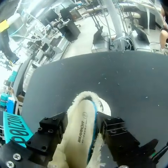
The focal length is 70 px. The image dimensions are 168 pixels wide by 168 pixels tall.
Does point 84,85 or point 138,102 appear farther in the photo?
point 84,85

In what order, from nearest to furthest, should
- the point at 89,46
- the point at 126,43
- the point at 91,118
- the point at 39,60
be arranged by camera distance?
the point at 91,118 → the point at 126,43 → the point at 89,46 → the point at 39,60

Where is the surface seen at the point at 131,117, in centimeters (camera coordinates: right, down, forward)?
(9.8, 6.7, 11.7)

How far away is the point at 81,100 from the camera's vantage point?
0.440ft

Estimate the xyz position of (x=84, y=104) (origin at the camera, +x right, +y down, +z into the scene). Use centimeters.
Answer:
(0.0, 3.6, 12.7)

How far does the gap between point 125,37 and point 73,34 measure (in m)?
1.47

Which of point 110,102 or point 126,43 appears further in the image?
point 126,43

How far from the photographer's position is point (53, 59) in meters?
1.77

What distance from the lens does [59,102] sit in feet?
0.72

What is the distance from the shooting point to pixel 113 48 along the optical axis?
79.5 centimetres

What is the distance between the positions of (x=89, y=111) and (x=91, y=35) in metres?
1.97

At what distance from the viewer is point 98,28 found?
918mm

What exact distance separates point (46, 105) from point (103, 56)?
261 millimetres

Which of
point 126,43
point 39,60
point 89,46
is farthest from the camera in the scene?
point 39,60

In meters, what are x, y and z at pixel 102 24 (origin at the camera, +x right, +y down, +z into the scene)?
(0.548, -1.708, 1.553)

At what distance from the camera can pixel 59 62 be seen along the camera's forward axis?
314 millimetres

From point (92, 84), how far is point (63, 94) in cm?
10.0

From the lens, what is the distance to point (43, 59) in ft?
7.36

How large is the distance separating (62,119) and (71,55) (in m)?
1.66

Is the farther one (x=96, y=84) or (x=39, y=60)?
(x=39, y=60)

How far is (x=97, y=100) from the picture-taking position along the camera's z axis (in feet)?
0.39

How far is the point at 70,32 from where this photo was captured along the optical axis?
5.229ft

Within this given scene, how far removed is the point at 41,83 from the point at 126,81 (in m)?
0.36
